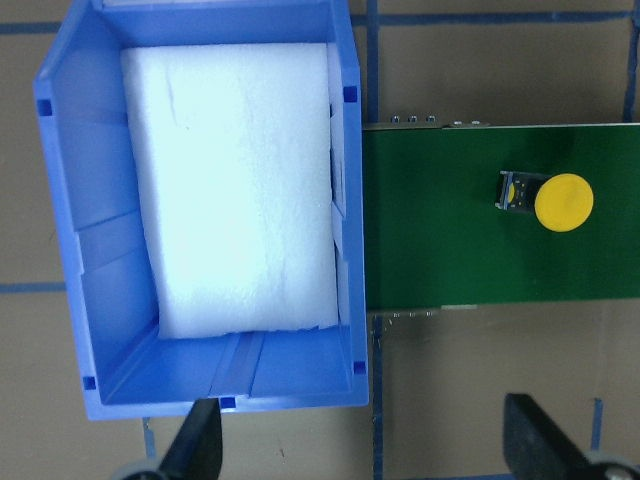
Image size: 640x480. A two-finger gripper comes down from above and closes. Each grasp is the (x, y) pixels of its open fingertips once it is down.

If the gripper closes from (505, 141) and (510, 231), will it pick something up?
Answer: No

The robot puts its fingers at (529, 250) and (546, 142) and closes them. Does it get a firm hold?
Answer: Yes

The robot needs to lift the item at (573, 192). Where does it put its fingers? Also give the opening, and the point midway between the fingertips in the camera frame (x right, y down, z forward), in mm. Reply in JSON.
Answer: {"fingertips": [[526, 235], [555, 156]], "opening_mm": 62, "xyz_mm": [164, -32, 351]}

